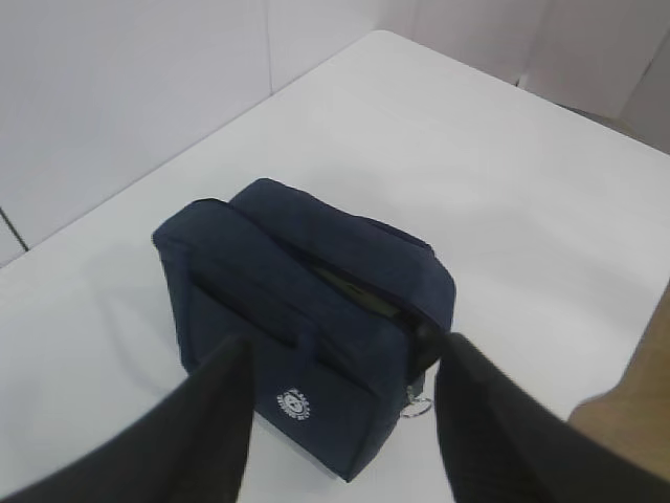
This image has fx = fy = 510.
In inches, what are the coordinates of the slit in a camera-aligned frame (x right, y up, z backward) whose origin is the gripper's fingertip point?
(0.5, -0.3, -9.9)
